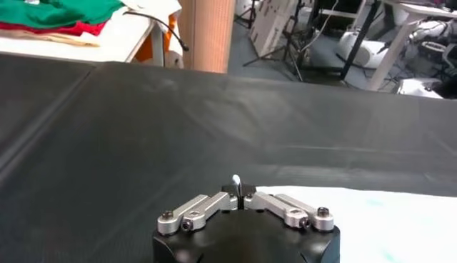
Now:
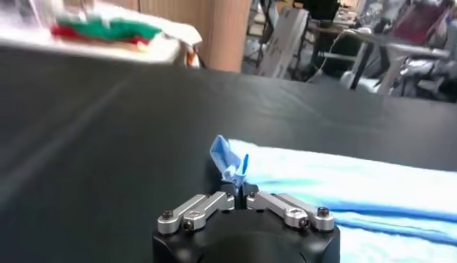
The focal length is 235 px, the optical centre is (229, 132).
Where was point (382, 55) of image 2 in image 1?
[386, 11]
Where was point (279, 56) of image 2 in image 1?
[274, 16]
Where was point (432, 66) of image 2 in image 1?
[444, 27]
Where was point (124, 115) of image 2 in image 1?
[35, 199]
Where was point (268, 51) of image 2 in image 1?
[261, 10]
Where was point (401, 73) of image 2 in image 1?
[410, 37]
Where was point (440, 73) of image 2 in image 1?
[452, 34]
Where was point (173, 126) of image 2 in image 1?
[117, 216]
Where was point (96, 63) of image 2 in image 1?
[12, 75]
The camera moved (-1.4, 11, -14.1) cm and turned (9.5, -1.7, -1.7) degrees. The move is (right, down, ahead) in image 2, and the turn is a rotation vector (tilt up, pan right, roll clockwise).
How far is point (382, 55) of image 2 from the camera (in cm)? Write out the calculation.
Same point in image 1: (386, 11)
Lens distortion: small
Without the rotation = (386, 11) rotated by (-9.5, 1.7, 1.7) degrees = (388, 59)
Shift in x = 388 - 382 = 6 px, too small to triangulate
Depth ~ 283.6 cm
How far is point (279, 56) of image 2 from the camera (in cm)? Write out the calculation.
Same point in image 1: (274, 16)
Lens distortion: small
Without the rotation = (274, 16) rotated by (-9.5, 1.7, 1.7) degrees = (281, 62)
Shift in y = 62 - 56 = 6 px, too small to triangulate
Depth ~ 250.2 cm
